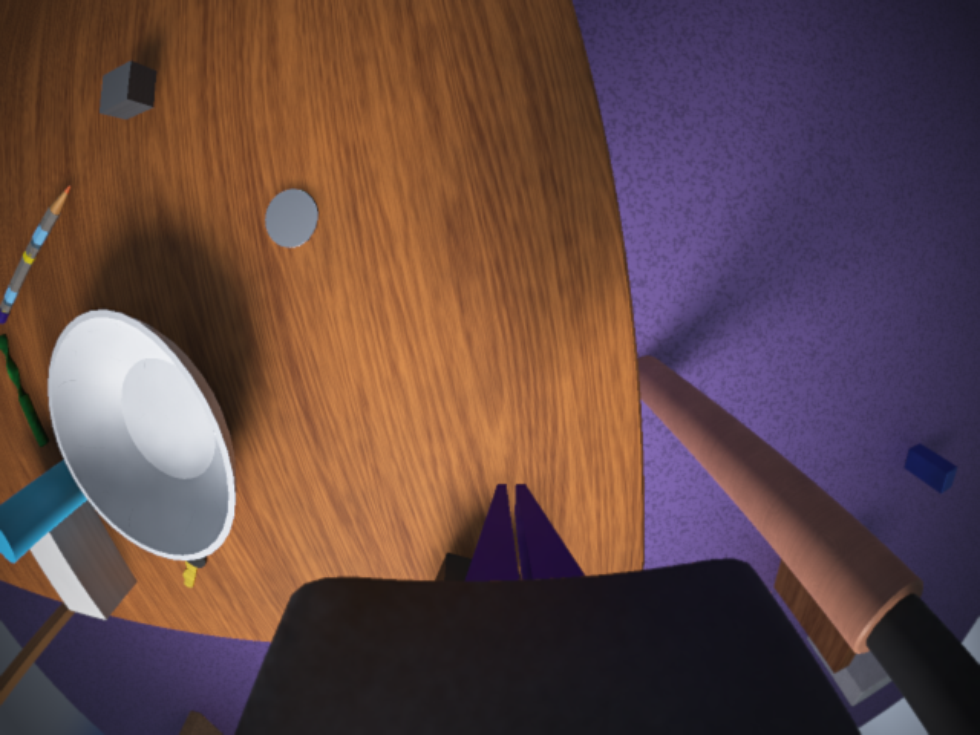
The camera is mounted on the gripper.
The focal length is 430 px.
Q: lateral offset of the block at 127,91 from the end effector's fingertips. 15.9 cm to the left.
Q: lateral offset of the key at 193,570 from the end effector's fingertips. 18.3 cm to the left.
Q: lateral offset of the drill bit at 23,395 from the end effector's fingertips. 30.5 cm to the left.
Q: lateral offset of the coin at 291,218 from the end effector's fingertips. 8.2 cm to the left.
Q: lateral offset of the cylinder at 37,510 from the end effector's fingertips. 23.3 cm to the left.
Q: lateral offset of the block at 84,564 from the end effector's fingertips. 26.2 cm to the left.
